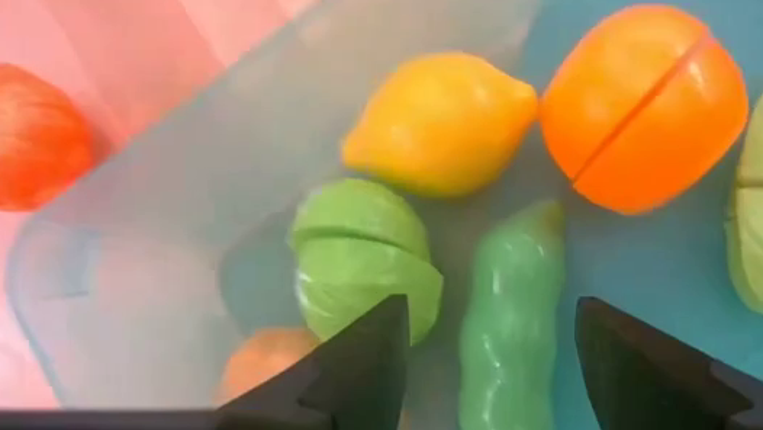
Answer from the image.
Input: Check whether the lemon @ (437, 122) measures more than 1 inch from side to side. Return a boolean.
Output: True
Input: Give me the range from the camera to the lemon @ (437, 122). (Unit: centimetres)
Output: 13.5 centimetres
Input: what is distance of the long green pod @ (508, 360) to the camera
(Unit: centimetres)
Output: 13.3 centimetres
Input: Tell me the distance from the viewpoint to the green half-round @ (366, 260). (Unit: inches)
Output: 5.2 inches
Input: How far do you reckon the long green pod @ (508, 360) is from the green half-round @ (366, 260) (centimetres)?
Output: 4.9 centimetres
